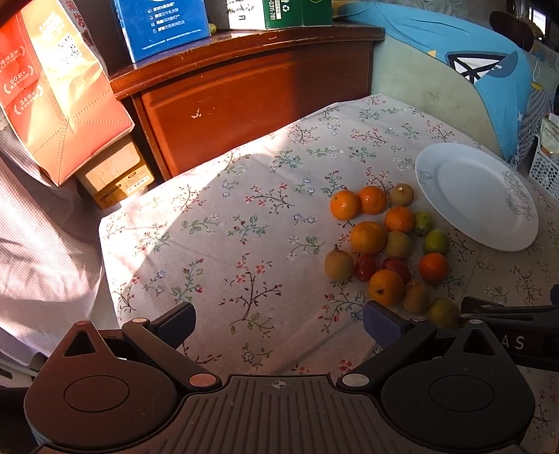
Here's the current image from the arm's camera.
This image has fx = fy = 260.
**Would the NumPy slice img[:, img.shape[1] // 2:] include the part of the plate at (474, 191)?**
Yes

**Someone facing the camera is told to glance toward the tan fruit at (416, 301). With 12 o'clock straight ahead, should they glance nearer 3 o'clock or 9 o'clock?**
9 o'clock

